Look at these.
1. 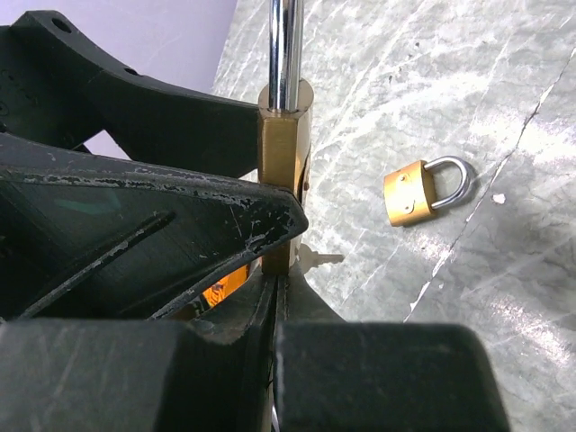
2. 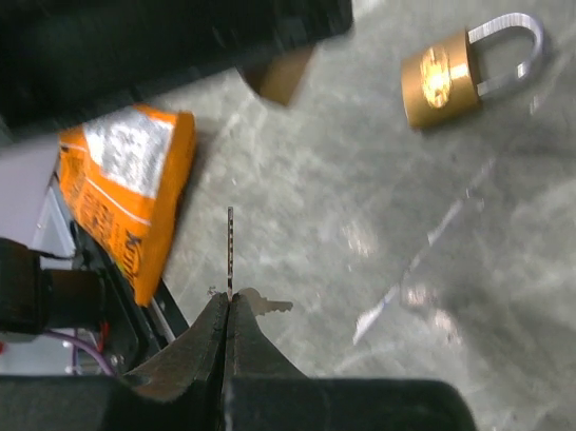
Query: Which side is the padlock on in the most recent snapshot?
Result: right
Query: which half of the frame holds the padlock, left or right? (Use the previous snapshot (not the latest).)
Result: right
